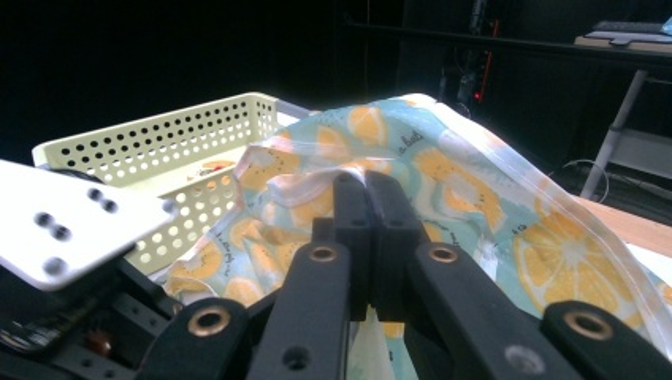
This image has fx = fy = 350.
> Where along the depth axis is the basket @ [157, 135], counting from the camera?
~0.47 meters
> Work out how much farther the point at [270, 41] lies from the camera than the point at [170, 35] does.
~0.30 meters
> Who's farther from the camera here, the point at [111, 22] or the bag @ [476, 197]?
the point at [111, 22]
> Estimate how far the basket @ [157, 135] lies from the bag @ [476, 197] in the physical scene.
~0.45 meters
